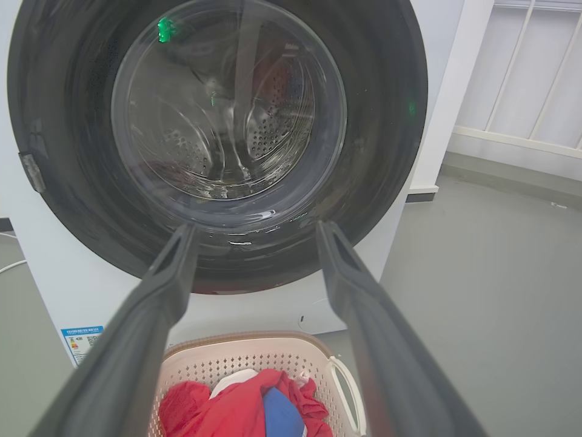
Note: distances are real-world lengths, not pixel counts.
- From the point at (367, 201), how far is the point at (218, 403)?
- approx. 0.376 m
- The point at (237, 36) and the point at (367, 201): which one is nearer to the camera?
- the point at (237, 36)
- From the camera, how far is the point at (88, 20)?
- approx. 0.268 m
- Between the point at (581, 296) and the point at (218, 403), what's closest to the camera?
- the point at (218, 403)
- Distance of the point at (454, 218) from camera < 2 m? Answer yes or no.
- yes
- In this picture, how far from the camera is the point at (425, 191)?
- approx. 1.330 m
- The point at (581, 296) from the point at (88, 20), distance?
- approx. 1.304 m
- what's the real distance the point at (237, 36) to the point at (425, 191)
- approx. 1.187 m
